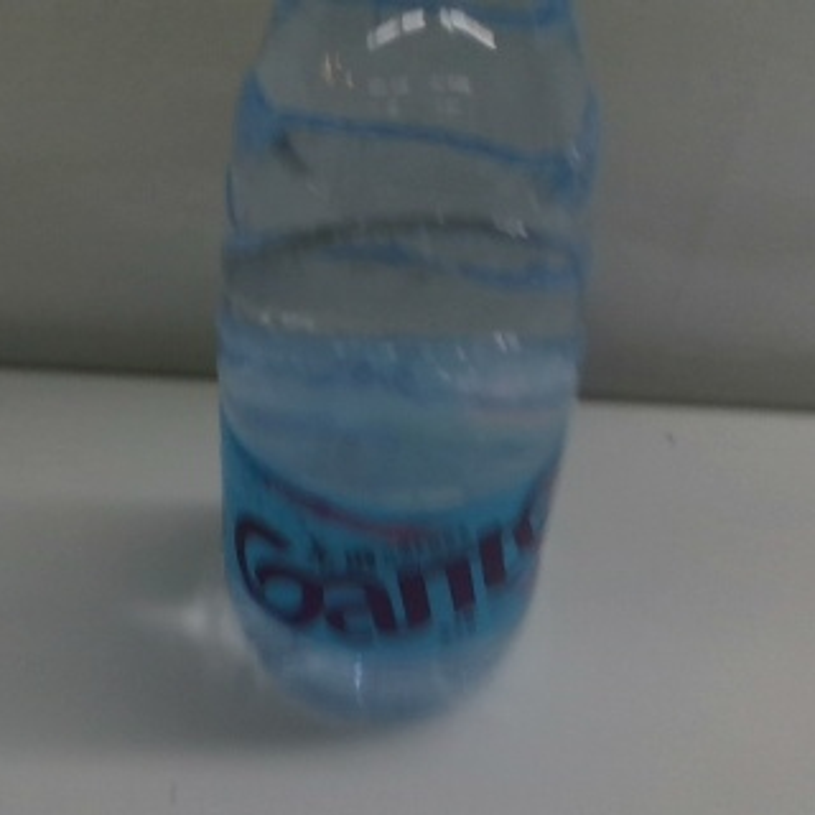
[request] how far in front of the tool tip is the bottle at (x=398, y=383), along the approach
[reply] roughly 7.2cm
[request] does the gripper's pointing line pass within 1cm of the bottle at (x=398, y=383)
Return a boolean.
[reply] false
